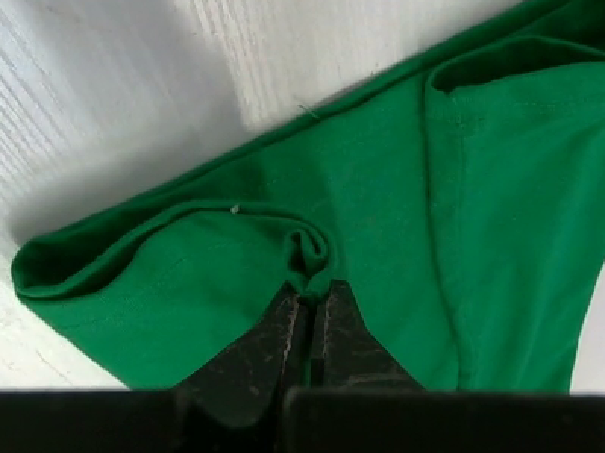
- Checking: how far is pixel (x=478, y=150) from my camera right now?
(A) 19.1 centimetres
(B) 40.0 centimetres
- A
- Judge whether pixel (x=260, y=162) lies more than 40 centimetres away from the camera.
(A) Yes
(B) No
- B
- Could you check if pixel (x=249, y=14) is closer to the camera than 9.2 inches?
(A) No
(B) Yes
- B
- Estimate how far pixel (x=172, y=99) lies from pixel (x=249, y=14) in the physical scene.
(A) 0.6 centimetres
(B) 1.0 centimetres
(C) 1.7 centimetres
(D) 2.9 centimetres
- D
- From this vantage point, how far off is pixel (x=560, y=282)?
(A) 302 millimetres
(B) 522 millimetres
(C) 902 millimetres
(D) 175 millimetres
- A
